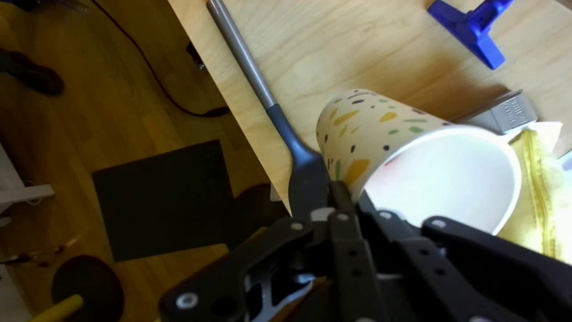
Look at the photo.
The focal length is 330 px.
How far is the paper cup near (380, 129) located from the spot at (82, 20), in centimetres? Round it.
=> 154 centimetres
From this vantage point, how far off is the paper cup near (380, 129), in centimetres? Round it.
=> 16 centimetres
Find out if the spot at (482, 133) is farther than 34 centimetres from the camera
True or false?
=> false
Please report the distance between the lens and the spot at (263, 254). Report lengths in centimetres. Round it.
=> 10 centimetres
